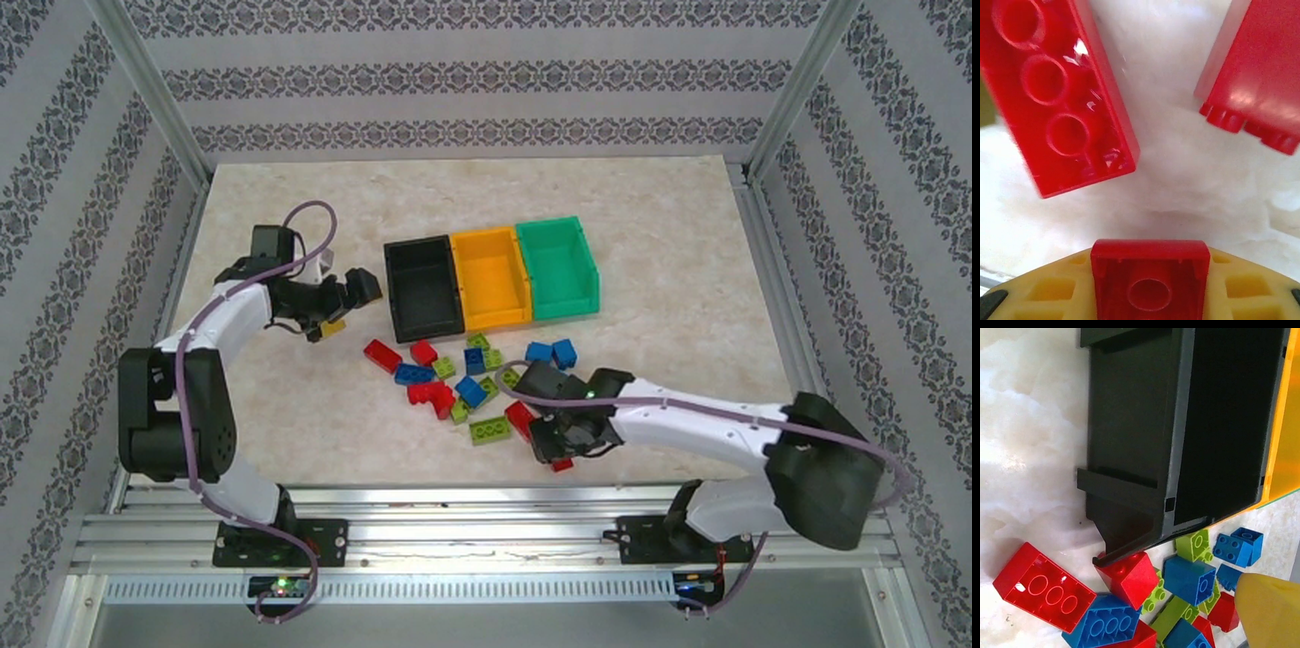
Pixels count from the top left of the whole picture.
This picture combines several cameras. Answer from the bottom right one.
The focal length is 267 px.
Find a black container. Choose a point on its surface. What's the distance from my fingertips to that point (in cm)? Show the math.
Where the fingertips would meet: pixel (1104, 585), depth ≈ 9.4 cm
Black container: pixel (1127, 425), depth ≈ 14.8 cm
Forward = object depth - fingertip depth = 14.8 - 9.4 = 5.4 cm
Right of the fingertips ≈ 1.3 cm
Down from the fingertips ≈ -6.9 cm
Straight-line distance = sqrt(forward^2 + right^2 + down^2) = sqrt(5.4^2 + 1.3^2 + (-6.9)^2) = 8.9 cm
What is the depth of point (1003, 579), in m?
0.154
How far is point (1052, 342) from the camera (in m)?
0.156
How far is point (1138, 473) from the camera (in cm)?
14.4
